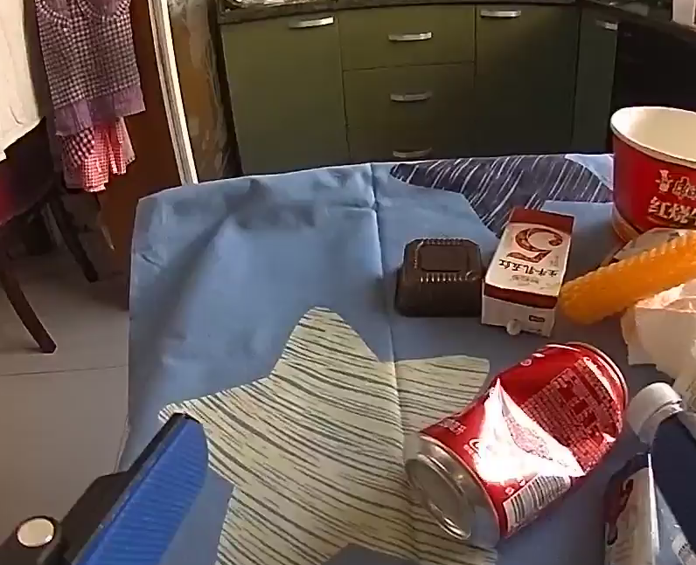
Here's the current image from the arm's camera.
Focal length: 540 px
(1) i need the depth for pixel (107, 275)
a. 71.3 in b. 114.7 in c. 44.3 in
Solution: a
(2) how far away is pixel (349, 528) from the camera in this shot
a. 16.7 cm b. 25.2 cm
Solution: b
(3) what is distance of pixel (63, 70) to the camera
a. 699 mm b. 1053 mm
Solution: b
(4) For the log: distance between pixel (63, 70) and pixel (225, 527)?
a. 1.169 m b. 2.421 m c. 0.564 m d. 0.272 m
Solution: a
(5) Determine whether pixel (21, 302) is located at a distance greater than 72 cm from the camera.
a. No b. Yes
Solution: b
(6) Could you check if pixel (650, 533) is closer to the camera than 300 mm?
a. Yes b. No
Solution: a
